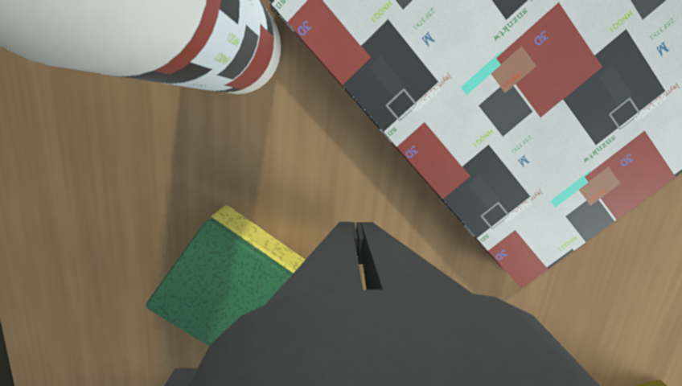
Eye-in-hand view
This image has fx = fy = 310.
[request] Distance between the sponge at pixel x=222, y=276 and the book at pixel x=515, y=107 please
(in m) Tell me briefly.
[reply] It comes to 0.151 meters.
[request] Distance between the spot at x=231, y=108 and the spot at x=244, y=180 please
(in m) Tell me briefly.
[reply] It comes to 0.036 meters.
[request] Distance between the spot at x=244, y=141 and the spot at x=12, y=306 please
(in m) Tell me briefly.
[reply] It comes to 0.170 meters.
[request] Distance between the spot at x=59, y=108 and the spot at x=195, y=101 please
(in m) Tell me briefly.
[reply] It comes to 0.066 meters.
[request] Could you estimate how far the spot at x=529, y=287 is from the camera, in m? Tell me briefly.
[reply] The camera is 0.177 meters from the spot at x=529, y=287.
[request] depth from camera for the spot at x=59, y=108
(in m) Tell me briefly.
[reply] Maybe 0.152 meters.
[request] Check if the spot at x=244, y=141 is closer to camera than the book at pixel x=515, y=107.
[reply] nope
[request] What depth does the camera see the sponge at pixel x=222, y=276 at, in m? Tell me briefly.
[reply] About 0.146 meters from the camera.
